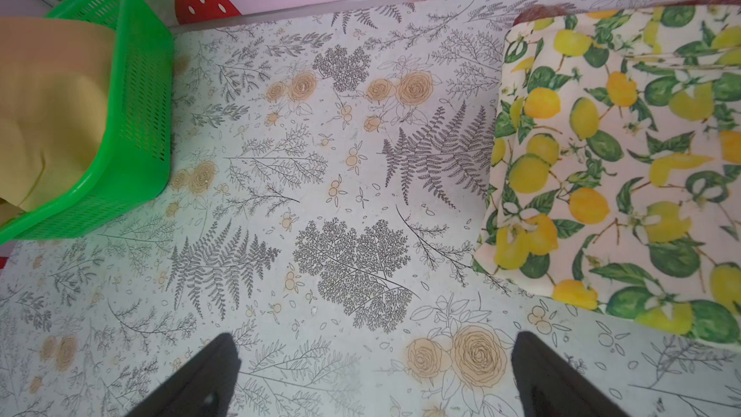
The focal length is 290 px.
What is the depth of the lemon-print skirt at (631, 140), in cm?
18.0
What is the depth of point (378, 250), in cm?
26.7
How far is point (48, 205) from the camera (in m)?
0.30
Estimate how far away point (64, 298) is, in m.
0.40
